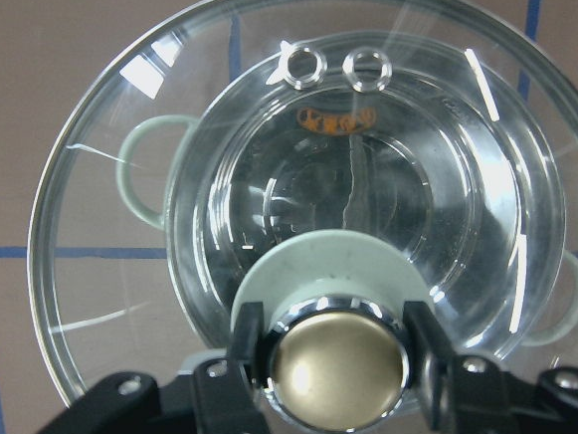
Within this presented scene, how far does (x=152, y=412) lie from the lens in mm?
103

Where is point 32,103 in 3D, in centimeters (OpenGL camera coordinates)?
(-21.6, 9.6, -39.5)

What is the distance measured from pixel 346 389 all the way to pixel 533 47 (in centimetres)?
15.1

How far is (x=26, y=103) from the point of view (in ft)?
1.30

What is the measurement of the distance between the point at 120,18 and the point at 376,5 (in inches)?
10.65

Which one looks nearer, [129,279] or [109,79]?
[109,79]

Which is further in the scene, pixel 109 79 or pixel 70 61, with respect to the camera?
pixel 70 61

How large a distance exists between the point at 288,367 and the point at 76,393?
11.7cm

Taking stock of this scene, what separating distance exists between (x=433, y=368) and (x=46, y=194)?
158mm

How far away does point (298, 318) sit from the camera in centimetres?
13.2

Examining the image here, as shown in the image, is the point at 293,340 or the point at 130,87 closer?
the point at 293,340

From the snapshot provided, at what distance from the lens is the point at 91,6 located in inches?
14.87

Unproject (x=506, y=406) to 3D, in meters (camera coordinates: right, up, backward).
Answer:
(0.044, -0.038, -0.092)

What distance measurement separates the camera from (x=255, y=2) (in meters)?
0.18

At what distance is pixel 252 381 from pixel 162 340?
32.6 centimetres

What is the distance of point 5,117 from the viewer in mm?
398

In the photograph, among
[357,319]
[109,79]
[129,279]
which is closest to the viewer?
[357,319]

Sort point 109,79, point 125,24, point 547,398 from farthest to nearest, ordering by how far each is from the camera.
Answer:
point 125,24 > point 109,79 > point 547,398

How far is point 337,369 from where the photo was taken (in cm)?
13.2

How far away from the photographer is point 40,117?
0.40 m

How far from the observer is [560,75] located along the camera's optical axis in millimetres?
185

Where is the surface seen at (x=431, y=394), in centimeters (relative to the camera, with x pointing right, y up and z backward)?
(3.9, -4.9, -12.7)

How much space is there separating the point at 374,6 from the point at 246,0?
0.167 ft
